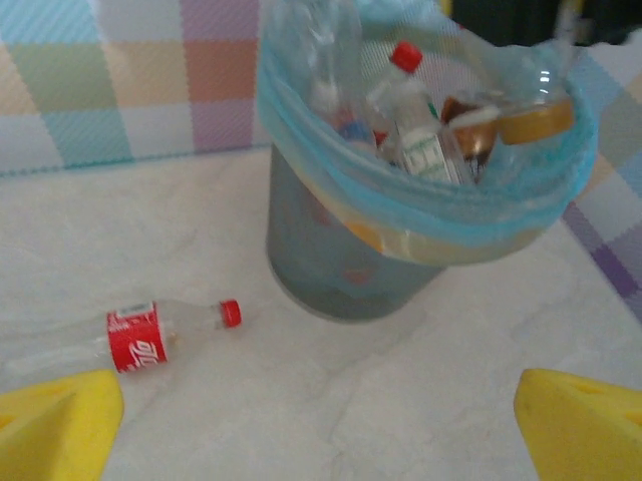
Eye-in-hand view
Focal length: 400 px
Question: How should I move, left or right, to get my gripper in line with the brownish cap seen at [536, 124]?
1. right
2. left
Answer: 1.

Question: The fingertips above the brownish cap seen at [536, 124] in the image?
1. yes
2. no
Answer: 2.

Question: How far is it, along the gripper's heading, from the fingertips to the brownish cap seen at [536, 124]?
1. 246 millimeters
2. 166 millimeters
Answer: 2.

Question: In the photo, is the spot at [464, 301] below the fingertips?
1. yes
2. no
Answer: 2.

